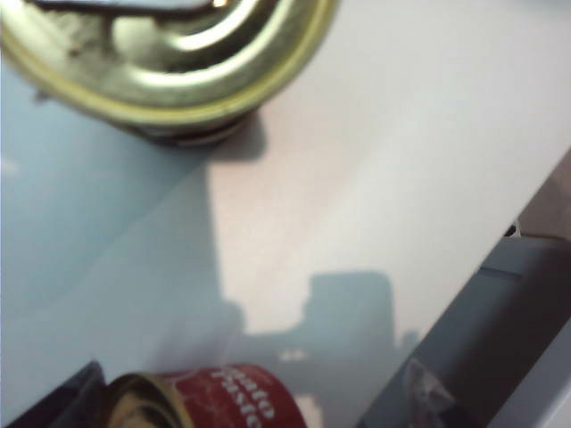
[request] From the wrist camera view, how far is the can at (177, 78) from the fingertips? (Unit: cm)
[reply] Approx. 6.8 cm
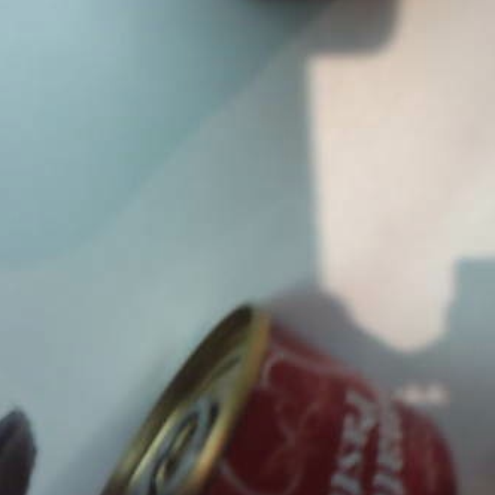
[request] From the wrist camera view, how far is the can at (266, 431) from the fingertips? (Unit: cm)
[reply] Approx. 0.8 cm
